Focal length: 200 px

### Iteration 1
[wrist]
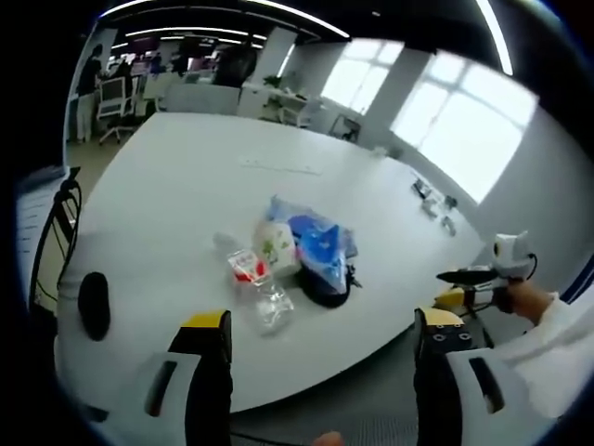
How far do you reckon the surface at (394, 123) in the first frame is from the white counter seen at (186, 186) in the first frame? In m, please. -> Looks like 3.04 m.

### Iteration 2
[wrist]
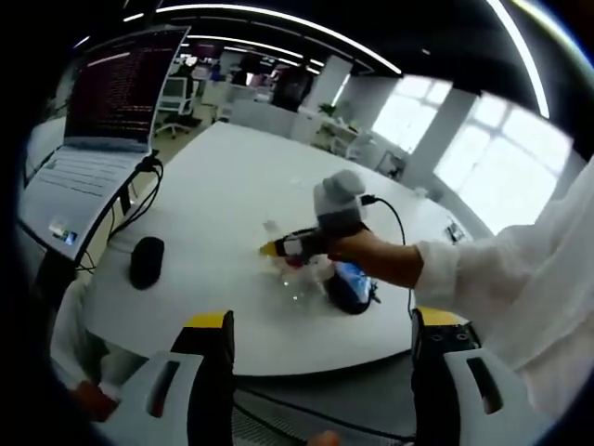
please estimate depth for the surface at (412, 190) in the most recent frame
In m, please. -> Maybe 1.54 m.
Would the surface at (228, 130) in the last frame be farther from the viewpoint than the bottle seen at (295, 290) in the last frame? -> yep

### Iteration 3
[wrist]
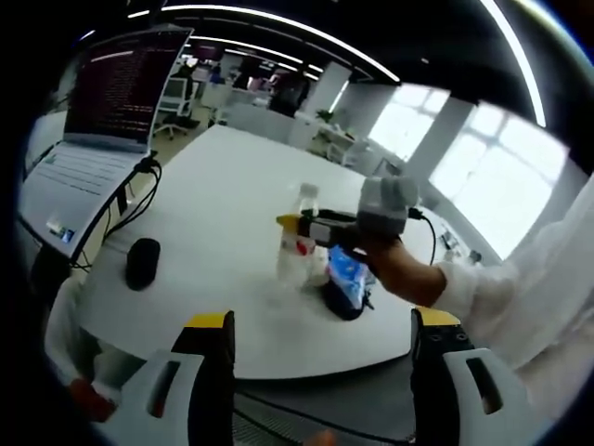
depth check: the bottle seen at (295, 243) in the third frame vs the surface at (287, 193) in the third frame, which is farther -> That would be the surface at (287, 193) in the third frame.
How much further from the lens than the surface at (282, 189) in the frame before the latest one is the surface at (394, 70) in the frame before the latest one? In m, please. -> Roughly 2.53 m.

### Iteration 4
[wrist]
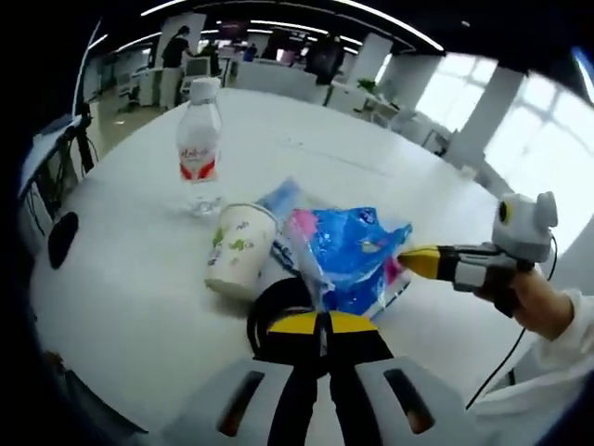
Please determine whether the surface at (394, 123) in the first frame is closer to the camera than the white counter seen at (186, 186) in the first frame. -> nope
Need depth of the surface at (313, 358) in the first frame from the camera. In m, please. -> It's 0.25 m away.
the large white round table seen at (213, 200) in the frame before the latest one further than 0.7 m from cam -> nope
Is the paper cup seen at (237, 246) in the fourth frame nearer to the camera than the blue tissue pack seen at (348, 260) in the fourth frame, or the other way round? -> The blue tissue pack is closer.
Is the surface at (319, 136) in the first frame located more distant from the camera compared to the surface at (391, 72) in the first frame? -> nope
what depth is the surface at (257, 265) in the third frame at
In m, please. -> Depth: 0.39 m.
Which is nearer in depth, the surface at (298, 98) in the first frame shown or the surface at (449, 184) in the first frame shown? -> The surface at (449, 184) in the first frame shown is nearer the lens.
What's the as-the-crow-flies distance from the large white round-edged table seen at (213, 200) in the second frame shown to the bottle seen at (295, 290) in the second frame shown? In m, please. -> Somewhere around 0.31 m.
